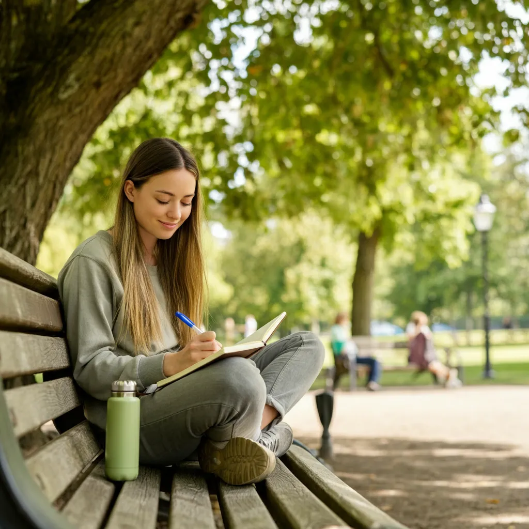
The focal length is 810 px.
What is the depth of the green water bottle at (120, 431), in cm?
247.1
